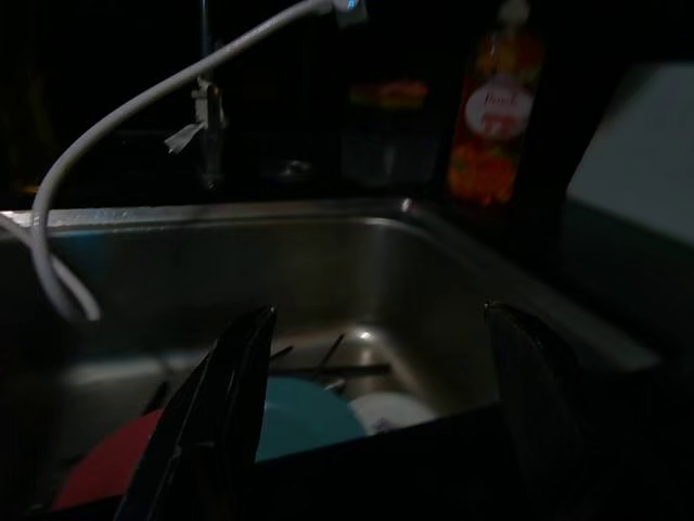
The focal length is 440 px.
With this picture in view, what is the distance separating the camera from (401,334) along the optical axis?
0.599 metres

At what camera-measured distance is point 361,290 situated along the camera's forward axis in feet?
2.028

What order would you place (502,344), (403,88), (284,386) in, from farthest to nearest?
(403,88) → (284,386) → (502,344)

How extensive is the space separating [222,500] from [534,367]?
2.41 inches

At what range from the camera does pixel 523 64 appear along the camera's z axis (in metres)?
0.509

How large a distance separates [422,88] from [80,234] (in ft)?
1.465

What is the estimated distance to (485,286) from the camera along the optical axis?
461 mm

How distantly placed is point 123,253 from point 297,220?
8.19 inches

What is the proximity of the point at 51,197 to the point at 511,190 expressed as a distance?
19.96 inches

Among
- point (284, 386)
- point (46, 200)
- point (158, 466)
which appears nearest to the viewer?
point (158, 466)

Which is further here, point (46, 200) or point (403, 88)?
point (403, 88)

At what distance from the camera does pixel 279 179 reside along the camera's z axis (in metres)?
0.597

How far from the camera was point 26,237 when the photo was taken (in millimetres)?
448

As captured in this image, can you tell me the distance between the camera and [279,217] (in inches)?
22.02

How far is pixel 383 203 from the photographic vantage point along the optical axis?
0.613 metres

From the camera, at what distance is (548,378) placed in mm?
80

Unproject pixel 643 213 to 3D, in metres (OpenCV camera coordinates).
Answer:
(0.378, -0.043, 0.549)

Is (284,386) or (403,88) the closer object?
(284,386)

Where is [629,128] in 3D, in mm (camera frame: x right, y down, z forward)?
(379, -158, 580)

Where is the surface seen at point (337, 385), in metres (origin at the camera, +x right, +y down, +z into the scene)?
(-0.009, 0.179, 0.568)

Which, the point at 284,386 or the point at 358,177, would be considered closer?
the point at 284,386

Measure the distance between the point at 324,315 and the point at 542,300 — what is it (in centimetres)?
31.3

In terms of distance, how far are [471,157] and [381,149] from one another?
12.0cm
